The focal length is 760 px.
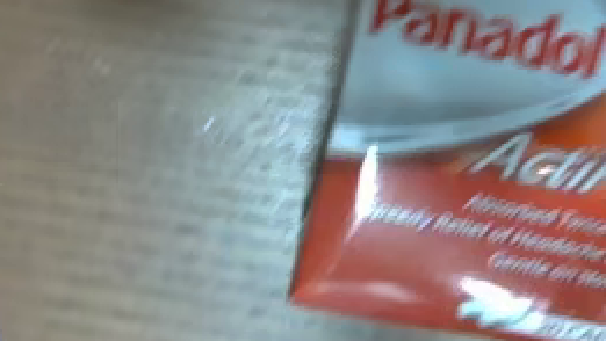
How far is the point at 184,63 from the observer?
15.4 cm

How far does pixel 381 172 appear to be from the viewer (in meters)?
0.127

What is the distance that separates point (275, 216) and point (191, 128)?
27 millimetres

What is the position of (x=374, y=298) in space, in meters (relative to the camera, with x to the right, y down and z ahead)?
(0.013, 0.023, 0.140)

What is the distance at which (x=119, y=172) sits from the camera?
16.7cm

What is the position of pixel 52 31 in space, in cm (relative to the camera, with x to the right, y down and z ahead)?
(-5.1, -2.8, 15.4)

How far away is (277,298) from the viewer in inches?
7.02

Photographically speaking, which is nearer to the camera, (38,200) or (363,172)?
(363,172)

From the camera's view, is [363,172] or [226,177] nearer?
[363,172]

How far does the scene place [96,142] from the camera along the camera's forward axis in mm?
164

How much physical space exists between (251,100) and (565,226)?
0.219ft

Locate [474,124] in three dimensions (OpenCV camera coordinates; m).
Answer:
(0.028, -0.008, 0.122)

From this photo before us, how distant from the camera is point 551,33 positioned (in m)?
0.115

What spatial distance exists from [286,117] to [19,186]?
0.202 feet

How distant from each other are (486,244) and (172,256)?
7.5 cm

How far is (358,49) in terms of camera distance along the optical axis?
0.388ft

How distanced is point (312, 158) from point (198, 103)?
27 mm

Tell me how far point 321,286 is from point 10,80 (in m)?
0.078

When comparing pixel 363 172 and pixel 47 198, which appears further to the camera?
pixel 47 198

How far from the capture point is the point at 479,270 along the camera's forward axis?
13.4cm

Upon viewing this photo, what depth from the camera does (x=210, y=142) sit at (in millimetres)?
162
